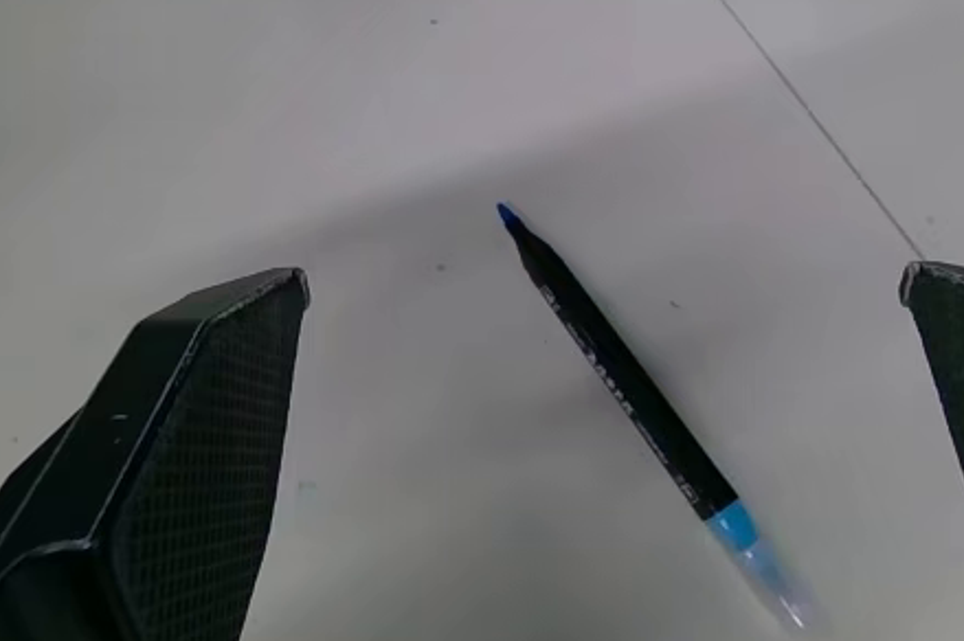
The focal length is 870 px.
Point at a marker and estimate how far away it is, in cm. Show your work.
Position in the image: (703, 486)
Edge pixels: (499, 210), (807, 624)
Apparent size = √((807 − 499)² + (624 − 210)²) = 516 px
True size ≈ 14.1 cm
Depth = focal length × true size ÷ apparent size = 870 × 14.1 ÷ 516 = 23.8 cm
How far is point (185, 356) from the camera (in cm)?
7.1
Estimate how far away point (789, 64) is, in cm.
33.5
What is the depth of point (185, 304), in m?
0.09
